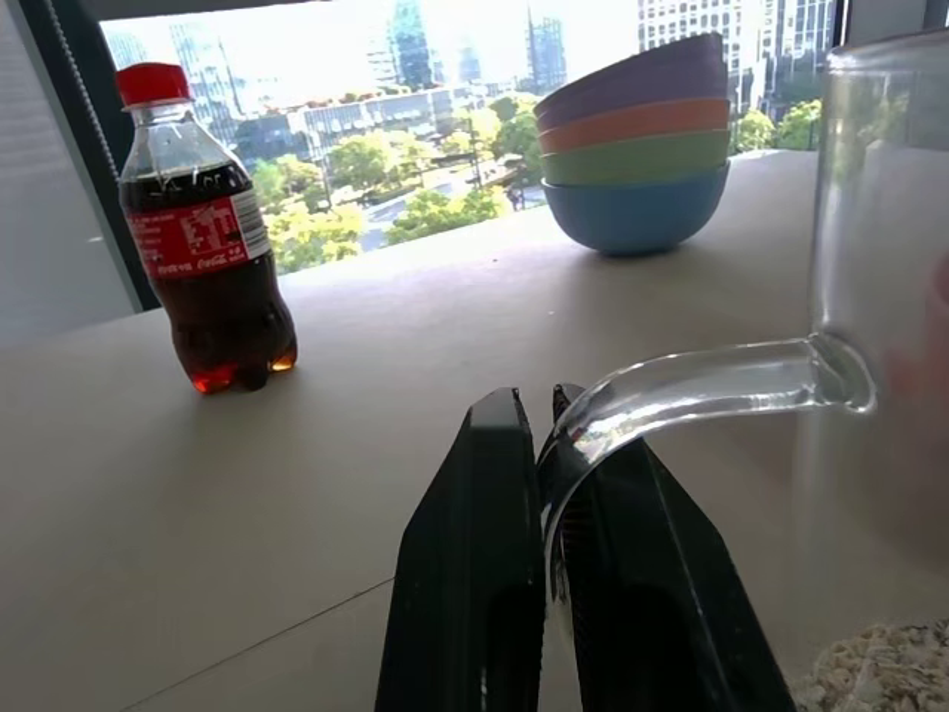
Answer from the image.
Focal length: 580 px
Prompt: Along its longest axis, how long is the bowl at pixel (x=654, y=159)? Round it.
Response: 12 cm

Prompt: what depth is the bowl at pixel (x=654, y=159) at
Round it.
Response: 36 cm

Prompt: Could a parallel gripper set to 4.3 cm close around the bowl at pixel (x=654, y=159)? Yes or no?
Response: yes

